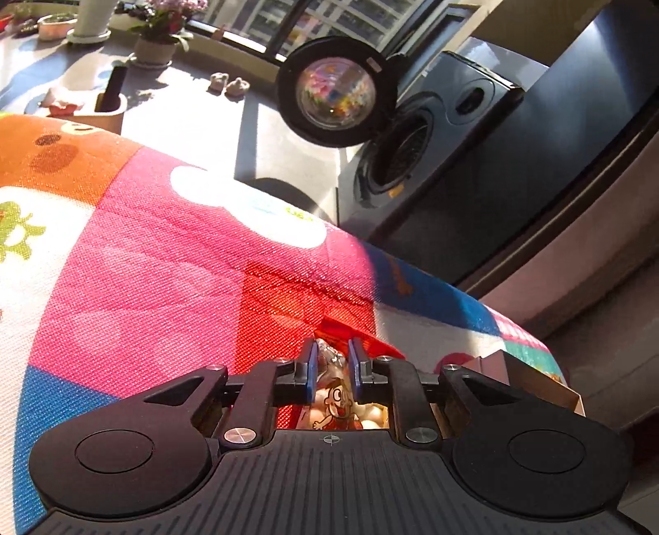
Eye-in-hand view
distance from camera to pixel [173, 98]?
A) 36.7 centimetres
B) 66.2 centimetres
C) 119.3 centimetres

C

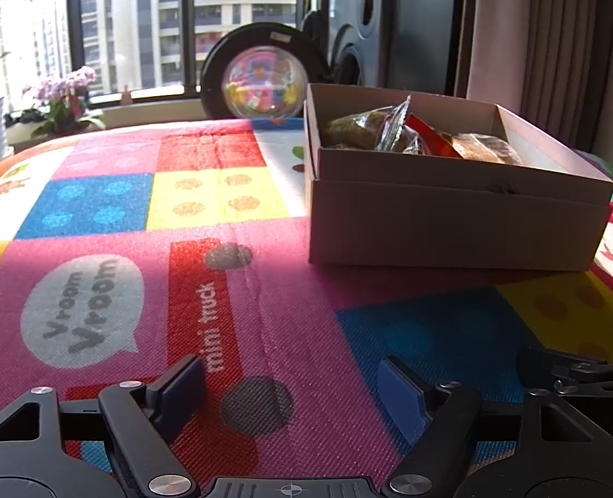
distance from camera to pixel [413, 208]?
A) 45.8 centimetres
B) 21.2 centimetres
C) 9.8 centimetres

B

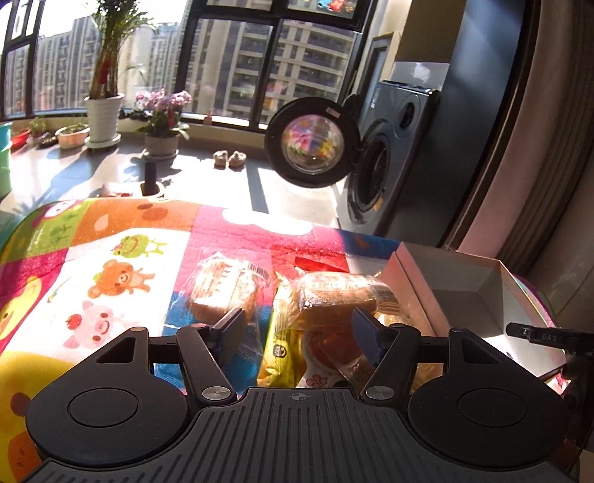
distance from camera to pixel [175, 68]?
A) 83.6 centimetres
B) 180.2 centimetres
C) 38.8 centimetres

B

